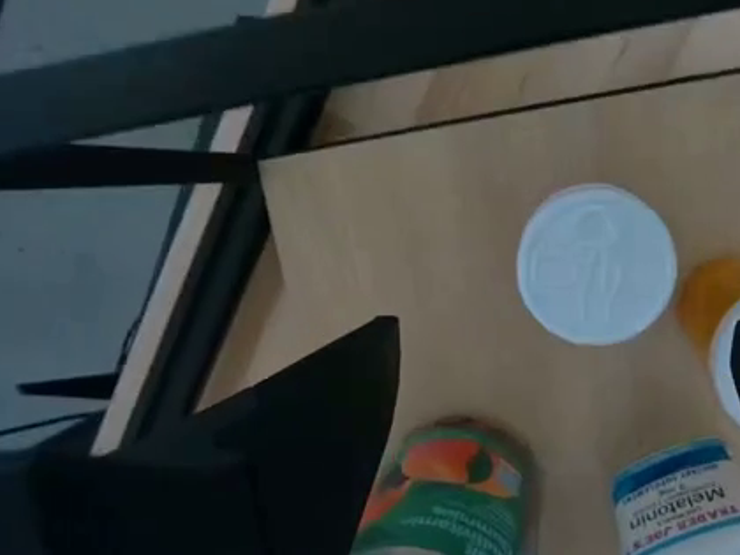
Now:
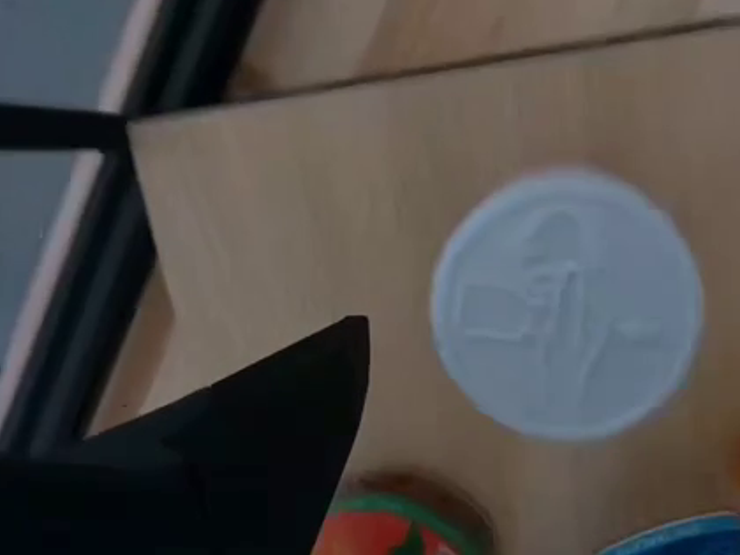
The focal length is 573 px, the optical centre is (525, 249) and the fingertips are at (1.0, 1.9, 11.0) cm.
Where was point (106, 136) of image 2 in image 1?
[230, 171]
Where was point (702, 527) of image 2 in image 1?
[693, 446]
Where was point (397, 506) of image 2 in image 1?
[466, 434]
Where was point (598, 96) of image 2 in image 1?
[603, 131]
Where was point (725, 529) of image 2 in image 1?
[709, 446]
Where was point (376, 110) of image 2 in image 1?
[441, 146]
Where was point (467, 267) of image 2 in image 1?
[538, 245]
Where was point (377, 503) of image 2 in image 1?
[452, 433]
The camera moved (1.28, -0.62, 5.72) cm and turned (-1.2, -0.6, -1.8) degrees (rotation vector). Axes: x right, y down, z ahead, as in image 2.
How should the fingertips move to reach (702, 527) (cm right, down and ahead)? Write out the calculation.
Match in image 1: (693, 446)
Lens distortion: small
Corrected for the turn = (693, 446) rotated by (1.2, 0.6, 1.8) degrees = (692, 438)
Shift in y = 438 - 527 = -89 px
Pixels from centre = 438 - 249 = 189 px
Depth = (focal length * move down - pixels from centre * move ahead) / shift = (573 * (-0.62) - 189 * 5.72) / (-89) = (-355.26 - 1081.08) / (-89) = -1436.34 / (-89) = 16.1 cm
Right of the camera = (x - centre x) * depth / focal length = (702 - 525) * 16.1 / 573 = 5.0 cm
Down from the camera = (y - centre y) * depth / focal length = (527 - 249) * 16.1 / 573 = 7.8 cm
Offset = (right, down, depth) - fingertips = (5.0, 7.8, 16.1) - (1.0, 1.9, 11.0) = (4.0, 5.9, 5.1) cm
Is that point where the fingertips would close? no
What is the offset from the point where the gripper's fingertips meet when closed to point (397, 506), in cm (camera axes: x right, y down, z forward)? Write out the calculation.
Match in image 1: (466, 434)
Lens distortion: small
Corrected for the turn = (466, 434) rotated by (1.2, 0.6, 1.8) degrees = (467, 419)
Shift in y = 419 - 506 = -87 px
Pixels from centre = 419 - 249 = 170 px
Depth = (focal length * move down - pixels from centre * move ahead) / shift = (573 * (-0.62) - 170 * 5.72) / (-87) = (-355.26 - 972.4) / (-87) = -1327.66 / (-87) = 15.3 cm
Right of the camera = (x - centre x) * depth / focal length = (397 - 525) * 15.3 / 573 = -3.4 cm
Down from the camera = (y - centre y) * depth / focal length = (506 - 249) * 15.3 / 573 = 6.9 cm
Offset = (right, down, depth) - fingertips = (-3.4, 6.9, 15.3) - (1.0, 1.9, 11.0) = (-4.4, 5.0, 4.3) cm
Is that point where the fingertips would close? no
